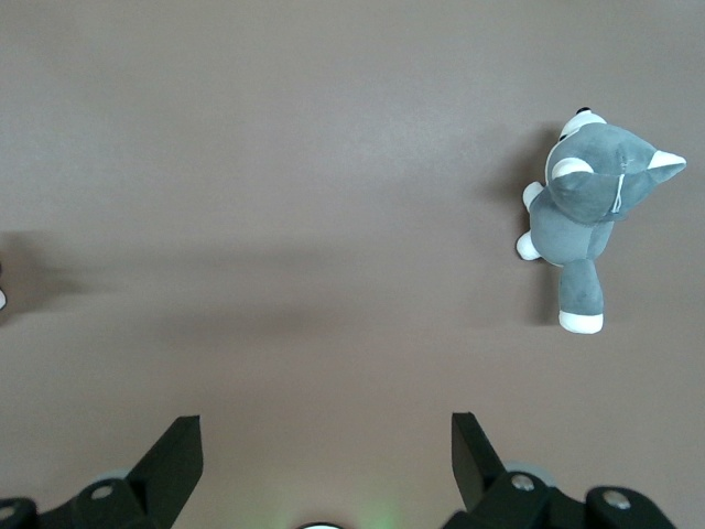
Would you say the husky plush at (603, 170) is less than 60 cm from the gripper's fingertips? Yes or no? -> Yes
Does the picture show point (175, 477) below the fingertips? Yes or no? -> Yes
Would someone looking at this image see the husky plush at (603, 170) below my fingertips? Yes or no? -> No
